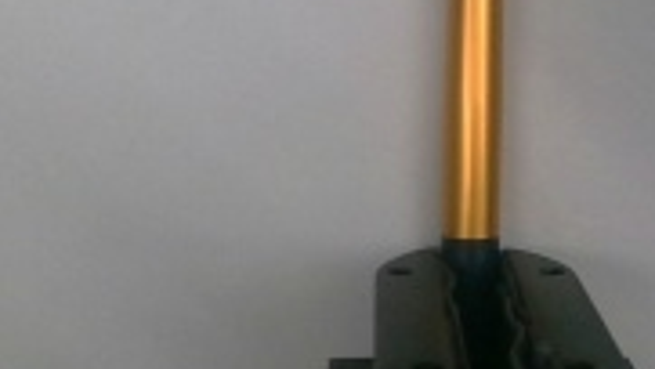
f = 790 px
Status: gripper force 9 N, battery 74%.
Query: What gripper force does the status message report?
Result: The reported gripper force is 9 N.
Query: What depth does the camera see the gold ferrule at (472, 88) at?
Result: ~4.0 inches
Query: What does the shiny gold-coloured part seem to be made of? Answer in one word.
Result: Metal
Query: Would you say the surface at (135, 88) lies more than 7 inches from where the camera is? Reply YES or NO.
Result: NO
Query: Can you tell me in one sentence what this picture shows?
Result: A shiny gold-coloured rod with a dark blue lower section sits between the dark jaws of a gripper, in front of a plain grey surface.
Query: Estimate the distance from the camera to the surface at (251, 233).
Result: ~4.4 inches
Query: Given 2 inches, is the surface at (490, 5) nearer the camera than that? Reply YES or NO.
Result: NO
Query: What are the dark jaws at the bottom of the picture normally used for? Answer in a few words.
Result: Gripping and holding objects
